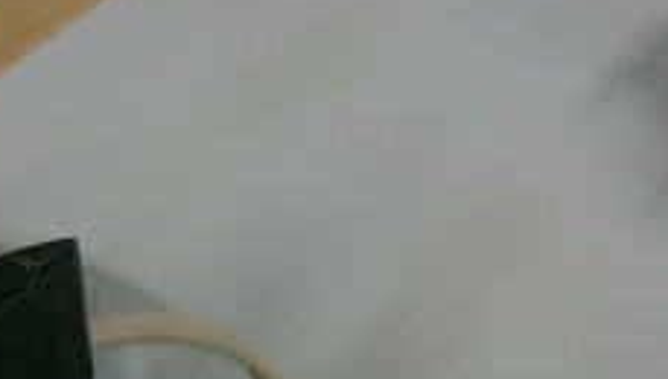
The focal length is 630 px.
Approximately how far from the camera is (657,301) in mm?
325

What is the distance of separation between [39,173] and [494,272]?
0.261m

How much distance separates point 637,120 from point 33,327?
397mm

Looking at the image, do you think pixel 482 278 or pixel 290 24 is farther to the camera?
pixel 290 24

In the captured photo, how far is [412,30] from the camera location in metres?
0.439

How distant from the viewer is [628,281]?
33.1 centimetres

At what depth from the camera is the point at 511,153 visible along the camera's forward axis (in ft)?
1.246

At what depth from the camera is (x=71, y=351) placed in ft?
0.278

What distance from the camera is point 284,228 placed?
34.6 cm

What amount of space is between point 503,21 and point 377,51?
0.093 m

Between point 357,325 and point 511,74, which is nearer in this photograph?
point 357,325

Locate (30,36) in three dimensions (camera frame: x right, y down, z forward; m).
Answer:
(-0.213, -0.107, 0.453)

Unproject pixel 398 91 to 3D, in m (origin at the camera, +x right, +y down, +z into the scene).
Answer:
(0.041, -0.061, 0.407)

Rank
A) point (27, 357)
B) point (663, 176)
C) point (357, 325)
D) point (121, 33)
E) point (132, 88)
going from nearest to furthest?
point (27, 357) → point (357, 325) → point (663, 176) → point (132, 88) → point (121, 33)

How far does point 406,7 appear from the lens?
17.85 inches

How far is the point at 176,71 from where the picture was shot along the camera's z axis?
0.413 m

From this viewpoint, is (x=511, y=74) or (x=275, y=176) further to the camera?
(x=511, y=74)

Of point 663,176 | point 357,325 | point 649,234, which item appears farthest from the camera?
point 663,176

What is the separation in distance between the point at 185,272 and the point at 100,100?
138 millimetres

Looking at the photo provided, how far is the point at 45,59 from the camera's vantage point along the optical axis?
417 mm

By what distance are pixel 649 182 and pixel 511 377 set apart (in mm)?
154

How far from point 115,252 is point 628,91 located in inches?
12.99

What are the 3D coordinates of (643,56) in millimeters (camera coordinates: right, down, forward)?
(208, -89, 429)
